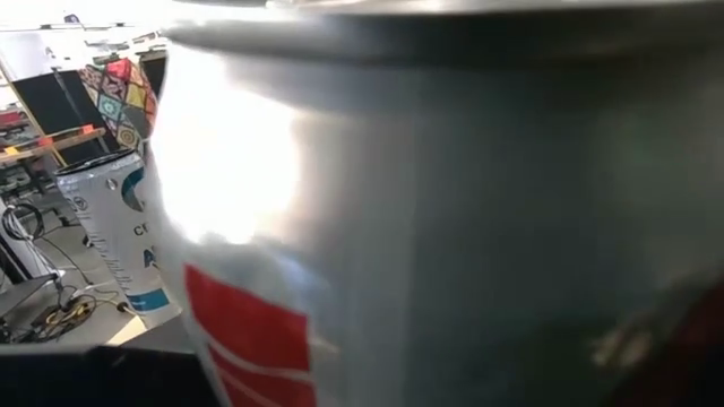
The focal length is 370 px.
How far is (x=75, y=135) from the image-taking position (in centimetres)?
347.9

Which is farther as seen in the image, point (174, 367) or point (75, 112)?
point (75, 112)

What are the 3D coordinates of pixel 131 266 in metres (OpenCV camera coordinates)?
(-0.181, 0.046, 0.282)

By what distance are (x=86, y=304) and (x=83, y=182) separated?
9.274ft

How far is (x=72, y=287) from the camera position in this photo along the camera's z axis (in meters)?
2.675

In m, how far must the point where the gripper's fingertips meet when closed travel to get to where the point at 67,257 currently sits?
4.020

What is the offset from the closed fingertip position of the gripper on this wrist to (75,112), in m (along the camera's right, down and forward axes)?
(-3.434, -1.134, 4.170)

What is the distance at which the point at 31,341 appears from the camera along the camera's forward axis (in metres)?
2.187

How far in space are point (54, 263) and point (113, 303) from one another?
1.166 m

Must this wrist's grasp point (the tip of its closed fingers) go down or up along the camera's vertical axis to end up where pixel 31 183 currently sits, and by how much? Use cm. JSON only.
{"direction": "up", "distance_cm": 25.0}

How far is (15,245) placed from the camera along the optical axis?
260.0 cm

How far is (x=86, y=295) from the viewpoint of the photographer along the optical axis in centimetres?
254.2

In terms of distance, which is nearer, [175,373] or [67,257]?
[175,373]

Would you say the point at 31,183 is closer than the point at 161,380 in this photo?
No

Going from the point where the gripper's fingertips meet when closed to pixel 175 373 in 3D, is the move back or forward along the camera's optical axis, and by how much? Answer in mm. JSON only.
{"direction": "back", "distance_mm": 64}

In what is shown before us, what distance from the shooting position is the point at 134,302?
298mm

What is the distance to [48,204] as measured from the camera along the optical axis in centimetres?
352.2

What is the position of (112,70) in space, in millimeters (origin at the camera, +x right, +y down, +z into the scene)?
(-3278, -1768, 4705)

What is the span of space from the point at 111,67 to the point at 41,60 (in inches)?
28.66

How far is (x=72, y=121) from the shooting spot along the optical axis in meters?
4.228

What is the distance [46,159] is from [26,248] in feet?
3.596

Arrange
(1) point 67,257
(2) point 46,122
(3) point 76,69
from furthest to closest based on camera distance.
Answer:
(3) point 76,69, (2) point 46,122, (1) point 67,257

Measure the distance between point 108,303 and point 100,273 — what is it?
1.876ft

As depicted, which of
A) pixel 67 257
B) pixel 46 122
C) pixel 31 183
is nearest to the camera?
pixel 67 257

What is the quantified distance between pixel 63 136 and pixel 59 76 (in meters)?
1.391

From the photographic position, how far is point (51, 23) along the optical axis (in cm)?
443.2

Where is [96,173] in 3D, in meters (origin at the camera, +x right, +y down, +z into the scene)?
(-0.191, -0.024, 0.258)
